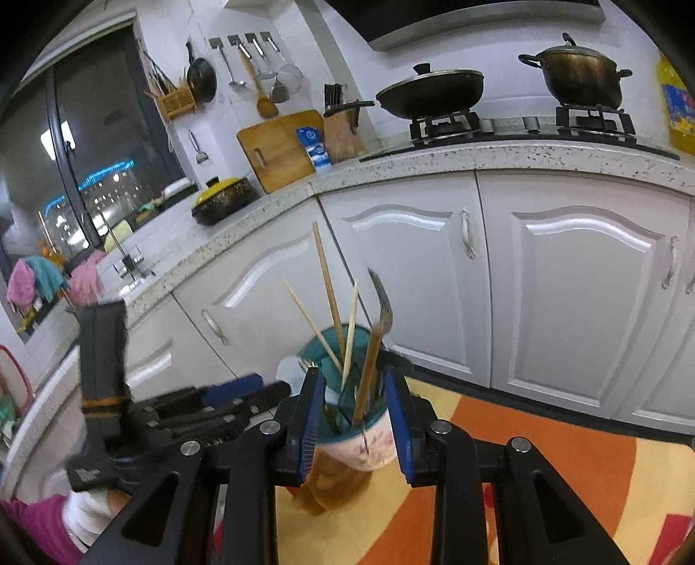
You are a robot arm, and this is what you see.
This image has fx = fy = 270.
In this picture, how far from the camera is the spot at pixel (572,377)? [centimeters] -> About 50 centimetres.
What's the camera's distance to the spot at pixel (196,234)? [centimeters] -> About 94 centimetres.
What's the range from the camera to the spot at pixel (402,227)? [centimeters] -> About 60 centimetres.
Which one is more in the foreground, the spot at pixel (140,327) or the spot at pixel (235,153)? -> The spot at pixel (140,327).
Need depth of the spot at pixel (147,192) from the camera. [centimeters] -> About 83 centimetres.
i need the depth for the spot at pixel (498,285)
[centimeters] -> About 52 centimetres.
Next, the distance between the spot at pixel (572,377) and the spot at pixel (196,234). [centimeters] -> About 138 centimetres.
